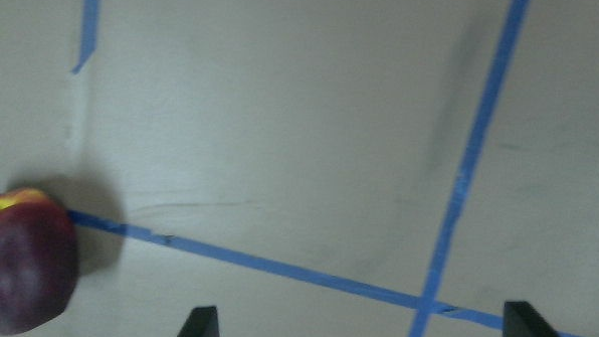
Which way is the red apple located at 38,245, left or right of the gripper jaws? Left
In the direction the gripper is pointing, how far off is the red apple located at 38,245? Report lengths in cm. 11.2 cm
